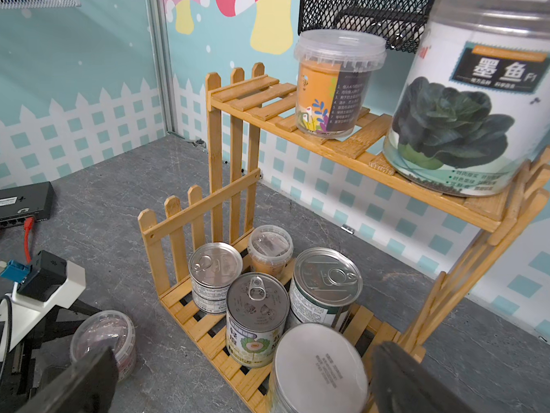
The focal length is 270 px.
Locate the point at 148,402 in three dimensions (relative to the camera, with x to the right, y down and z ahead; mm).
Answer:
(-156, 223, 315)

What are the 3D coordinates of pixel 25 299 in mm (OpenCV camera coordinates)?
(-252, 88, 246)

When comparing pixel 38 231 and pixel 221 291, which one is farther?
pixel 38 231

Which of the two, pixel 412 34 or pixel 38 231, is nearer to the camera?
pixel 412 34

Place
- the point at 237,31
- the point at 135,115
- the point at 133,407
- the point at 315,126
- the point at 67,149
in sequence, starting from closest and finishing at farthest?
the point at 315,126
the point at 133,407
the point at 237,31
the point at 67,149
the point at 135,115

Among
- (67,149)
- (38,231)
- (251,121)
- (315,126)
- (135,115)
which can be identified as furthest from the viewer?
(135,115)

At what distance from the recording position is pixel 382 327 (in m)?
0.42

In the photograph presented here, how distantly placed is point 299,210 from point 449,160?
1.464 feet

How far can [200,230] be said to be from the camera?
0.41 meters

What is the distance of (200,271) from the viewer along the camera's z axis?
373 mm

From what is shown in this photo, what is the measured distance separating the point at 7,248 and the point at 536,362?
0.87 metres

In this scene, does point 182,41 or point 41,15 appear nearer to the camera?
point 41,15

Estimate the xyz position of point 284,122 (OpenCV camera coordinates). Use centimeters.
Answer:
(0.8, -7.4, 26.6)

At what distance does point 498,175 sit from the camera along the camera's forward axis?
7.38 inches

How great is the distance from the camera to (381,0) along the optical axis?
1.125 ft

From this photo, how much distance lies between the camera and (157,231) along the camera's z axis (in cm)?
33.2

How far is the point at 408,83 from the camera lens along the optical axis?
198mm

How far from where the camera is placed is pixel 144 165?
692 millimetres

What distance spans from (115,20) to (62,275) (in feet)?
2.09

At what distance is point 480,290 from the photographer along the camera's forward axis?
537mm

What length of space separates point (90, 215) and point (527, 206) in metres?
0.64

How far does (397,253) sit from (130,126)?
0.76m

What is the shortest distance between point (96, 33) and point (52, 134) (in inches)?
9.76
